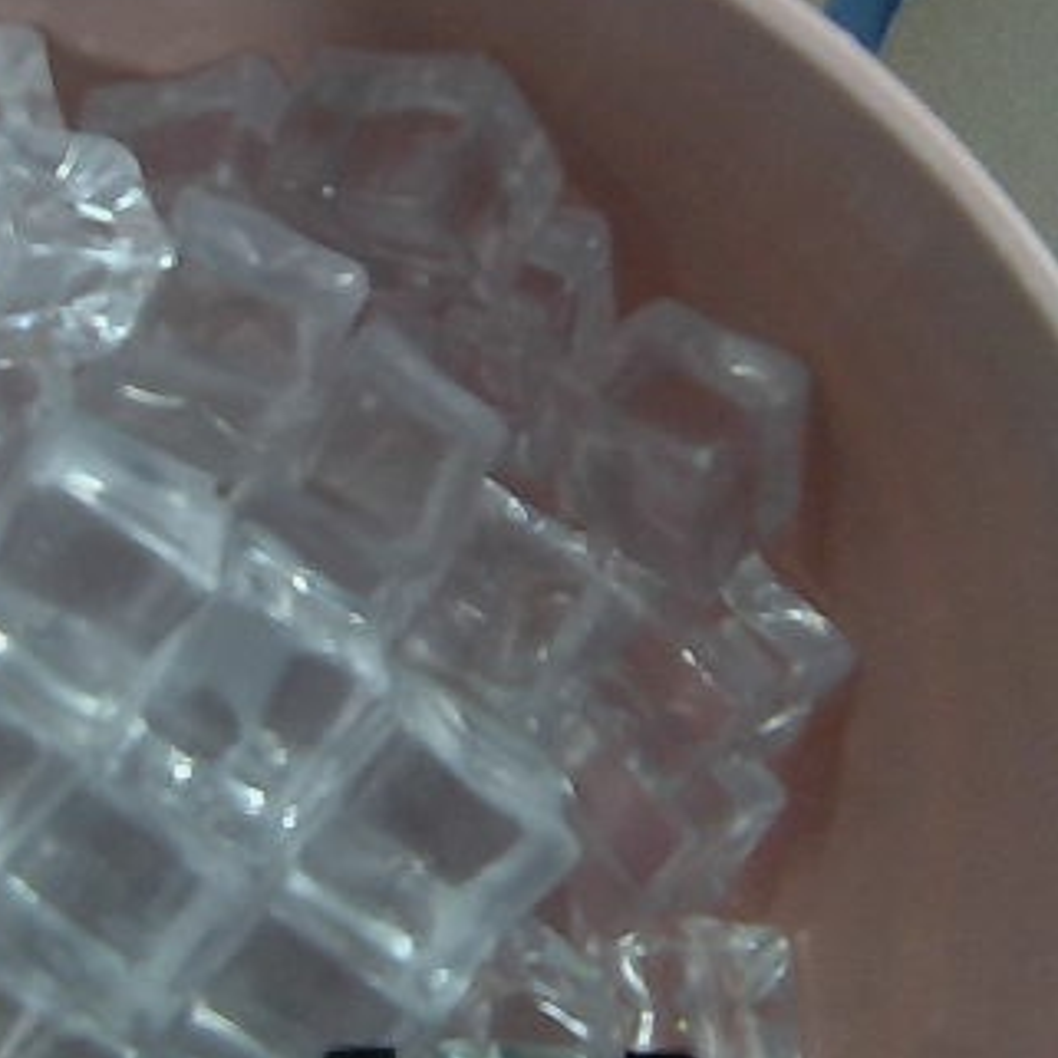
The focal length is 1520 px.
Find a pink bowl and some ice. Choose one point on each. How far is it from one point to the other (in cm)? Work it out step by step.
Pink bowl: at (1016, 868), depth ~ 15.4 cm
Ice: at (196, 126), depth ~ 16.7 cm
Offset in the image plane ~ 11.4 cm
Depth offset = 16.7 - 15.4 = 1.3 cm
Total distance = sqrt(offset in the image plane**2 + depth offset**2) = sqrt(11.4**2 + 1.3**2) = 11.5 cm
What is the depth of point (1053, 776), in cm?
14.7
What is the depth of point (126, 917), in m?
0.157
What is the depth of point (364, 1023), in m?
0.159
